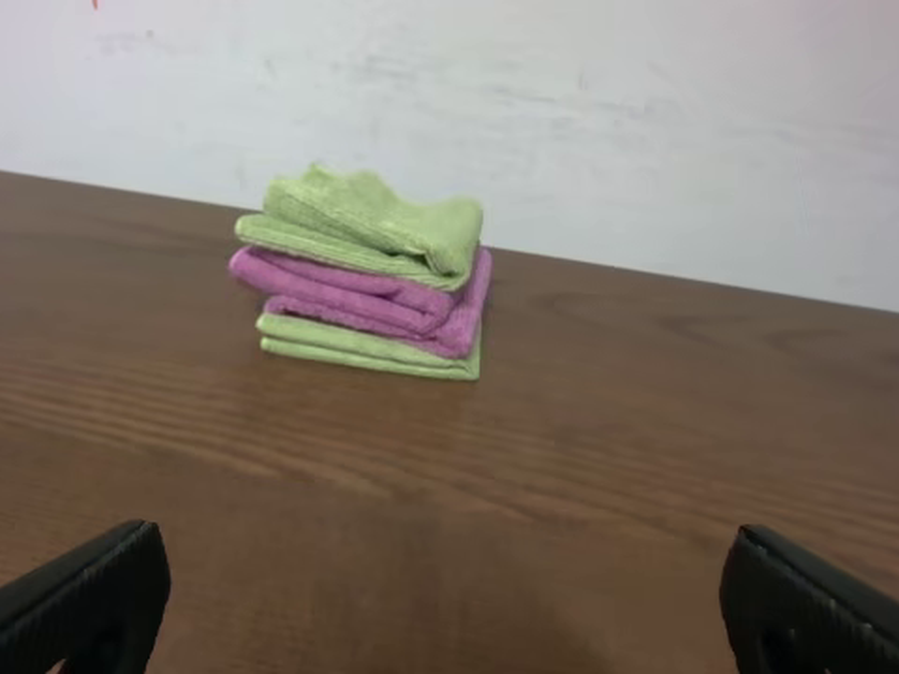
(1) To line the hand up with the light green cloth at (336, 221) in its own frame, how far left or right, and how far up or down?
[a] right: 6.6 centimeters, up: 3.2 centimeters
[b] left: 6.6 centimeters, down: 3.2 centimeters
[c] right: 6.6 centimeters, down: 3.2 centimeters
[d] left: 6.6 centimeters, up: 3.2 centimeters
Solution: b
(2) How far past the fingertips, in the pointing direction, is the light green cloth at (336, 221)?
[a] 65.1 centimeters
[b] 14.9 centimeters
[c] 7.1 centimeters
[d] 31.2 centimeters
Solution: d
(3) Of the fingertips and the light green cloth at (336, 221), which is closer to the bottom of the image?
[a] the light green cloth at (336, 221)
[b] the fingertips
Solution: b
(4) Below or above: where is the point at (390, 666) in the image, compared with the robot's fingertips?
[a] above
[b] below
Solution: b
